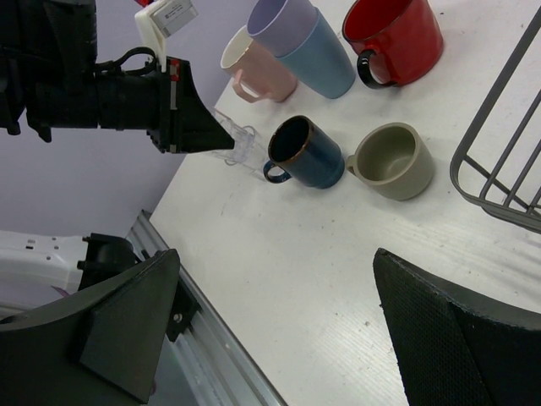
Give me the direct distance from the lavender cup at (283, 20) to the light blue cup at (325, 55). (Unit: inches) Around 2.9 in.
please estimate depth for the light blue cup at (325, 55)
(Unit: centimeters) Depth: 41.2 cm.
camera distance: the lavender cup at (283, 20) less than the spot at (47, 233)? yes
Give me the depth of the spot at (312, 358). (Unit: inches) The spot at (312, 358) sits about 13.2 in away.
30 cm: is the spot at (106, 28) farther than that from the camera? yes
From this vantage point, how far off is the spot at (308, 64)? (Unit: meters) I'd estimate 0.416 m.
